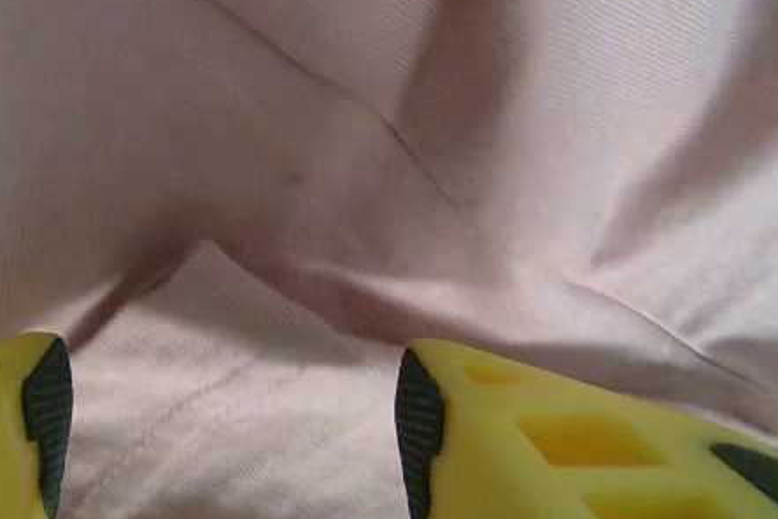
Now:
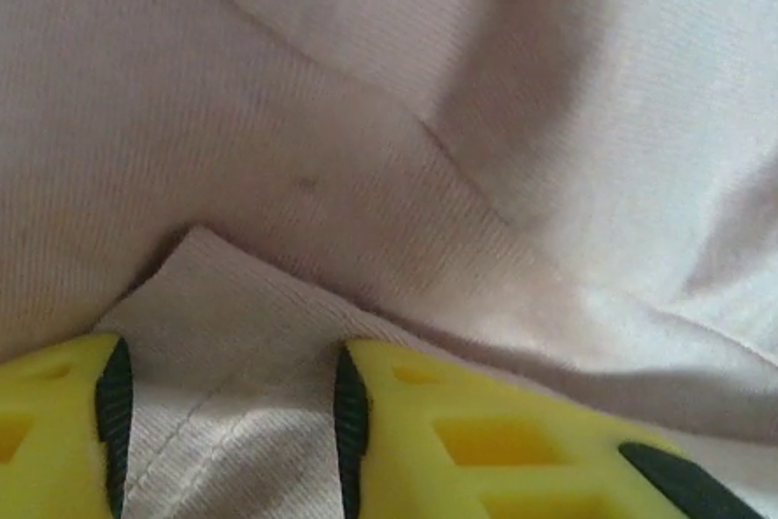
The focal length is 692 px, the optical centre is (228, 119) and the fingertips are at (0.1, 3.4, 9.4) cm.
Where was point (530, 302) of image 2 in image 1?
[469, 274]
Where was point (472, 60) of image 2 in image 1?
[424, 71]
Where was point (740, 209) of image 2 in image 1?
[635, 197]
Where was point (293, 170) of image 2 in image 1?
[283, 160]
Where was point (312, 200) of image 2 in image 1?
[297, 185]
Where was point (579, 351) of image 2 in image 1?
[509, 319]
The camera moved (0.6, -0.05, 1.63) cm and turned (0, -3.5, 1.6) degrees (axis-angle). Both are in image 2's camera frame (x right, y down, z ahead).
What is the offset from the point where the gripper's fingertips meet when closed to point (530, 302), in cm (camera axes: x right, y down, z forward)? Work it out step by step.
Same point in image 1: (469, 274)
Lens distortion: small
Corrected for the turn = (469, 274) rotated by (0, 3.5, -1.6) degrees = (522, 270)
Disparity in y = 270 − 302 = -32 px
Pixels from centre = 270 − 119 = 151 px
Depth = (focal length × move down − pixels from centre × move ahead) / disparity = (692 × (-0.05) − 151 × 1.63) / (-32) = (-34.6 − 246.13) / (-32) = -280.73 / (-32) = 8.8 cm
Right of the camera = (x − centre x) × depth / focal length = (530 − 228) × 8.8 / 692 = 3.8 cm
Down from the camera = (y − centre y) × depth / focal length = (302 − 119) × 8.8 / 692 = 2.3 cm
Offset = (right, down, depth) − fingertips = (3.8, 2.3, 8.8) − (0.1, 3.4, 9.4) = (3.7, -1.1, -0.6) cm
Between the fingers? maybe
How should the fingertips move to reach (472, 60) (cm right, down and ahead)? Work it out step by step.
Same point in image 1: (424, 71)
Lens distortion: small
Corrected for the turn = (424, 71) rotated by (0, 3.5, -1.6) degrees = (469, 64)
Disparity in y = 64 − 60 = 4 px, too small to triangulate
Depth by eye ≈ 7.6 cm
Right of the camera = (x − centre x) × depth / focal length = (472 − 228) × 7.6 / 692 = 2.7 cm
Down from the camera = (y − centre y) × depth / focal length = (60 − 119) × 7.6 / 692 = -0.6 cm
Offset = (right, down, depth) − fingertips = (2.7, -0.6, 7.6) − (0.1, 3.4, 9.4) = (2.6, -4.0, -1.8) cm
Between the fingers? no
